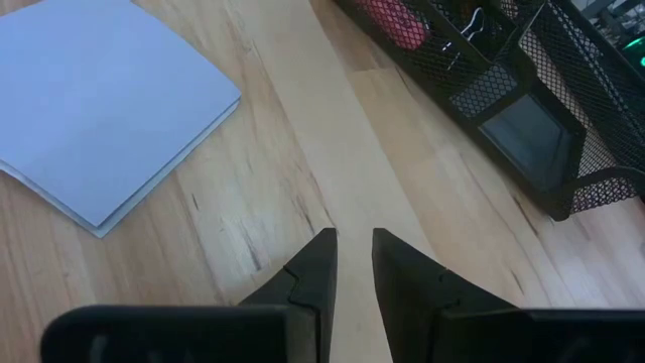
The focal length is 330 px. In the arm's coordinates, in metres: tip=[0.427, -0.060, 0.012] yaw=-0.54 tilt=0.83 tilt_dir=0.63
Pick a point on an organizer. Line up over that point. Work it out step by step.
Organizer: pixel (511, 61)
Spot straight below the gripper: (320, 253)
Error right in the image ≈ 0.086 m
Error up in the image ≈ 0.096 m
Image right, in the arm's axes = (cos(yaw), sin(yaw)) = (cos(-0.54), sin(-0.54)) = (0.858, -0.514)
Image up, in the arm's axes = (-sin(yaw), cos(yaw)) = (0.514, 0.858)
Move = error right * image right + error up * image up = 0.086 * (0.858, -0.514) + 0.096 * (0.514, 0.858) = (0.123, 0.038) m
New position = tip + move = (0.427, -0.060) + (0.123, 0.038) = (0.550, -0.022) m
Length of the move = sqrt(0.123^2 + 0.038^2) = 0.129 m
Lined up to begin with (within 0.02 m)? 0.129 >= 0.02, so no
